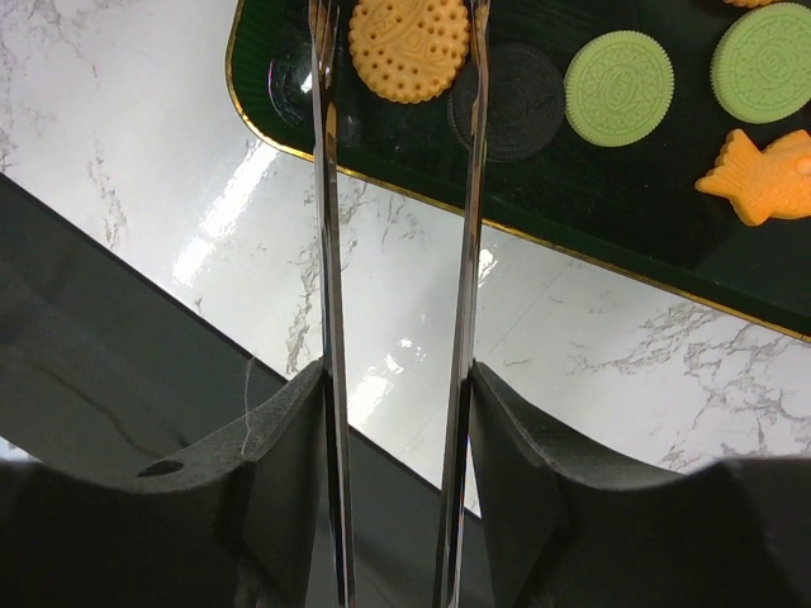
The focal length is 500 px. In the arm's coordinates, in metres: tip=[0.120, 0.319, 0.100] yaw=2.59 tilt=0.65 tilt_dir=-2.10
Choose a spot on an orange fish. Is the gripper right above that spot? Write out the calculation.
Orange fish: at (767, 184)
Spot straight below the gripper: (401, 307)
Gap right in the image ≈ 0.152 m
Gap up in the image ≈ 0.057 m
Image right, in the arm's axes = (cos(yaw), sin(yaw)) = (cos(2.59), sin(2.59)) = (-0.852, 0.524)
Image up, in the arm's axes = (-sin(yaw), cos(yaw)) = (-0.524, -0.852)
Move = gap right × image right + gap up × image up = 0.152 × (-0.852, 0.524) + 0.057 × (-0.524, -0.852) = (-0.159, 0.031) m
New position = tip + move = (0.120, 0.319) + (-0.159, 0.031) = (-0.039, 0.350) m
Length of the move = √((-0.159)² + 0.031²) = 0.162 m
Lined up (within 0.02 m)? 0.162 ≥ 0.02, so no
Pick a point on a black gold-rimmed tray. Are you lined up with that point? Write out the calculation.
Black gold-rimmed tray: at (621, 208)
Spot straight below the gripper: (401, 307)
Gap right in the image ≈ 0.098 m
Gap up in the image ≈ 0.046 m
Image right, in the arm's axes = (cos(yaw), sin(yaw)) = (cos(2.59), sin(2.59)) = (-0.852, 0.524)
Image up, in the arm's axes = (-sin(yaw), cos(yaw)) = (-0.524, -0.852)
Move = gap right × image right + gap up × image up = 0.098 × (-0.852, 0.524) + 0.046 × (-0.524, -0.852) = (-0.108, 0.012) m
New position = tip + move = (0.120, 0.319) + (-0.108, 0.012) = (0.012, 0.331) m
Length of the move = √((-0.108)² + 0.012²) = 0.109 m
Lined up (within 0.02 m)? 0.109 ≥ 0.02, so no
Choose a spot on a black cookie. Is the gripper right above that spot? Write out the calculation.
Black cookie: at (527, 95)
Spot straight below the gripper: (401, 307)
Gap right in the image ≈ 0.052 m
Gap up in the image ≈ 0.092 m
Image right, in the arm's axes = (cos(yaw), sin(yaw)) = (cos(2.59), sin(2.59)) = (-0.852, 0.524)
Image up, in the arm's axes = (-sin(yaw), cos(yaw)) = (-0.524, -0.852)
Move = gap right × image right + gap up × image up = 0.052 × (-0.852, 0.524) + 0.092 × (-0.524, -0.852) = (-0.093, -0.051) m
New position = tip + move = (0.120, 0.319) + (-0.093, -0.051) = (0.027, 0.268) m
Length of the move = √((-0.093)² + (-0.051)²) = 0.106 m
Lined up (within 0.02 m)? 0.106 ≥ 0.02, so no
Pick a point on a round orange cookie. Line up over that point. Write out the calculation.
Round orange cookie: at (407, 43)
Spot straight below the gripper: (401, 307)
Gap right in the image ≈ 0.003 m
Gap up in the image ≈ 0.111 m
Image right, in the arm's axes = (cos(yaw), sin(yaw)) = (cos(2.59), sin(2.59)) = (-0.852, 0.524)
Image up, in the arm's axes = (-sin(yaw), cos(yaw)) = (-0.524, -0.852)
Move = gap right × image right + gap up × image up = 0.003 × (-0.852, 0.524) + 0.111 × (-0.524, -0.852) = (-0.061, -0.093) m
New position = tip + move = (0.120, 0.319) + (-0.061, -0.093) = (0.059, 0.226) m
Length of the move = √((-0.061)² + (-0.093)²) = 0.111 m
Lined up before the move (within 0.02 m)? 0.111 ≥ 0.02, so no
